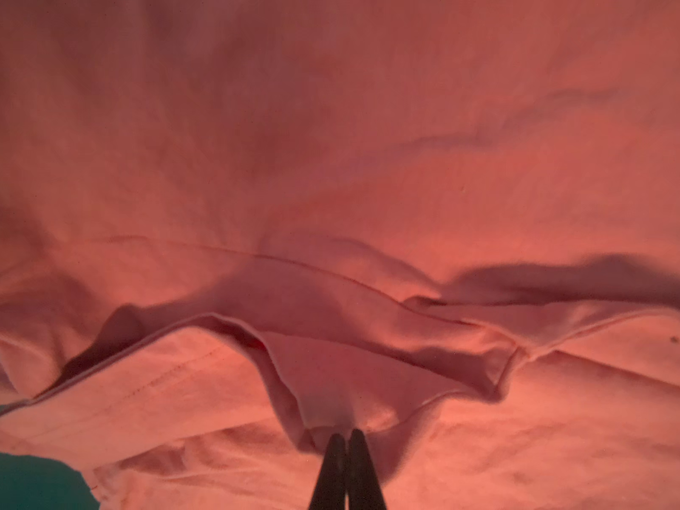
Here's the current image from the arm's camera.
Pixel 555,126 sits 10.7 centimeters from the camera.
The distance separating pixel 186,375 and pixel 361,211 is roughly 11.1 centimeters.
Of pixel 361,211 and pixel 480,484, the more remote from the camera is pixel 480,484.
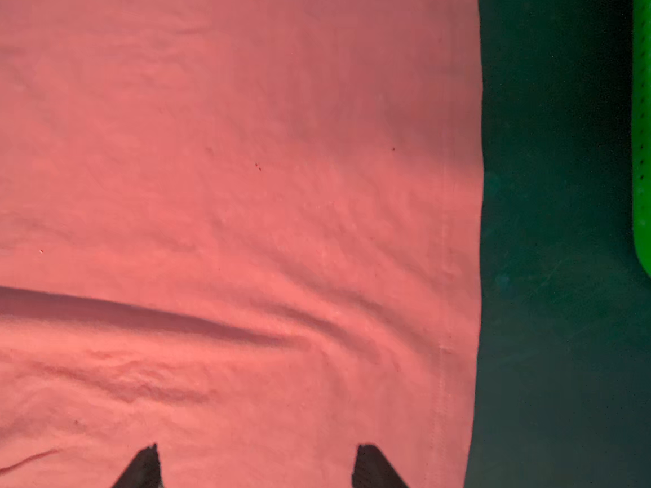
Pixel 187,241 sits 24.5 centimeters from the camera.
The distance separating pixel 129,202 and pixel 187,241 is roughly 5.0 centimeters.
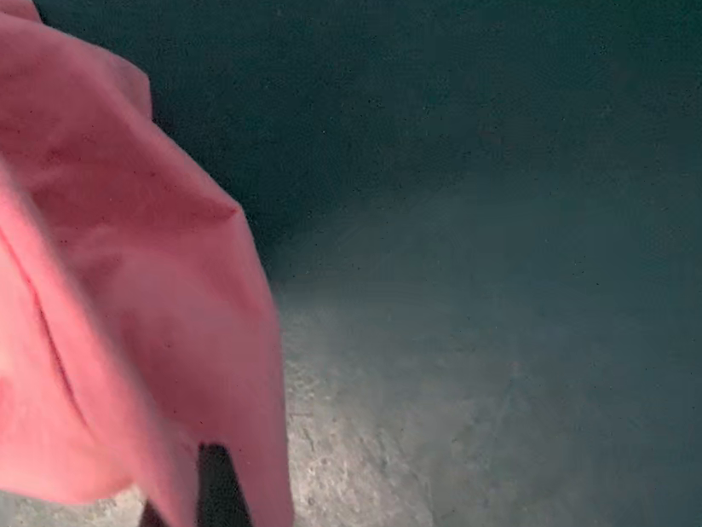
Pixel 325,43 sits 21.4 centimeters from the camera.
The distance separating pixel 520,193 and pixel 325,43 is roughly 8.3 centimeters.
